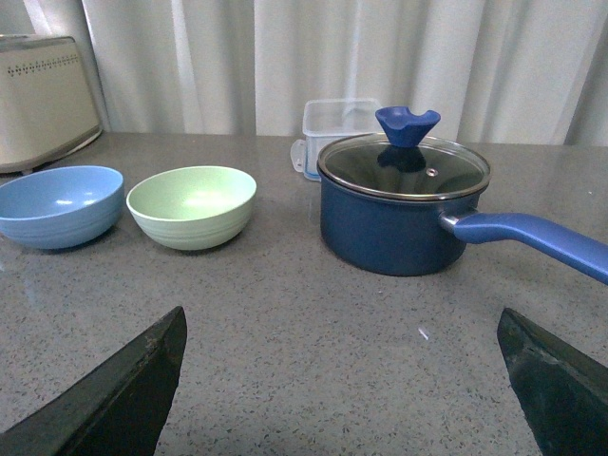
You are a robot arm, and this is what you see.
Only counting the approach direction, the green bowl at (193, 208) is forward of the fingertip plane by 32.9 cm.
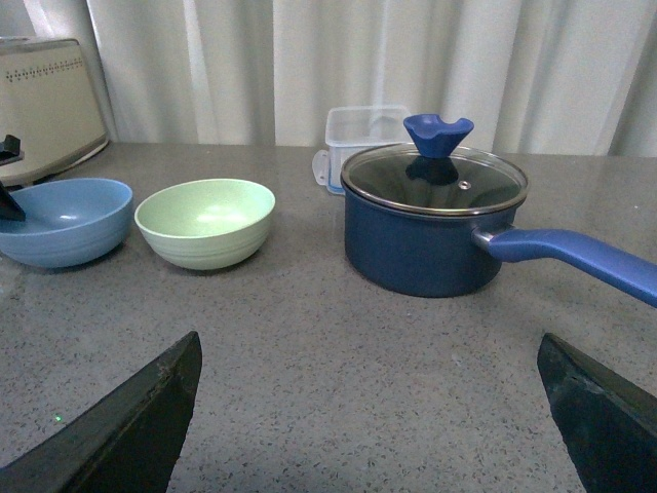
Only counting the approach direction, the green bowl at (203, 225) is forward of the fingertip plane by 32.7 cm.
